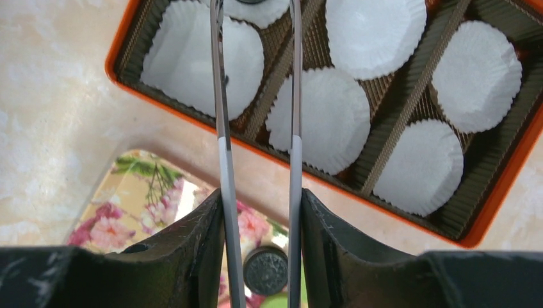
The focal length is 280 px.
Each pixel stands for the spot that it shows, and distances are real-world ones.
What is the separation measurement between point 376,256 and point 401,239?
0.258 m

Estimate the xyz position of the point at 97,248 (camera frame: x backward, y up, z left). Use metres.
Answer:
(-0.251, -0.084, 0.160)

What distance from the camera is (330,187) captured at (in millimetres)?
210

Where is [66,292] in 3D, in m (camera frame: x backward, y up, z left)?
(-0.032, -0.016, 0.024)

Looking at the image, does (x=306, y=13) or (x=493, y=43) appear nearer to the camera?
(x=306, y=13)

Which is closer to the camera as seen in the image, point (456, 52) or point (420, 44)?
point (420, 44)

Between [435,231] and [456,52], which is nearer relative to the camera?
[435,231]

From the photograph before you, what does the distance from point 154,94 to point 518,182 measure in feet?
1.219

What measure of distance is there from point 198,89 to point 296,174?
149mm

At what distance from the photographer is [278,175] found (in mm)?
263

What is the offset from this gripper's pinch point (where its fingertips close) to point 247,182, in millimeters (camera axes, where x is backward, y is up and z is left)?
(-111, -5, 19)

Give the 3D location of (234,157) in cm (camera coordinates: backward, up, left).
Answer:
(-25.5, -0.2, 3.5)

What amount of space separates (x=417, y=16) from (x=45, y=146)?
13.48 inches

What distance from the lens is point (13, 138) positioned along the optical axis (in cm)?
23.2

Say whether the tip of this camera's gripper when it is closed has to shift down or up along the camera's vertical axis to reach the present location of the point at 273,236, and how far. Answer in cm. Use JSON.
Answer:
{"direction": "down", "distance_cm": 5.8}

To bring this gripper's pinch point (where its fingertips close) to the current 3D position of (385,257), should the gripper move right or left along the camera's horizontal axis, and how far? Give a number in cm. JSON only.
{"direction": "right", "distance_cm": 3.0}

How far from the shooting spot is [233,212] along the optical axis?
12.1 cm

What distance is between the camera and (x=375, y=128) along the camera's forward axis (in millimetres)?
244

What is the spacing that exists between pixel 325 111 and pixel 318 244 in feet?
0.605

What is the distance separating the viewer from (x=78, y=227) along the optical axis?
0.233 meters

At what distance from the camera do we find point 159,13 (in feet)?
0.670

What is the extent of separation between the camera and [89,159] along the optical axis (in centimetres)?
24.1

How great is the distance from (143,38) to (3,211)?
199 millimetres

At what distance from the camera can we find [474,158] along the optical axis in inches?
10.25

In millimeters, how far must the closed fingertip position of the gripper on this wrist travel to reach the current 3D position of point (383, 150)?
121
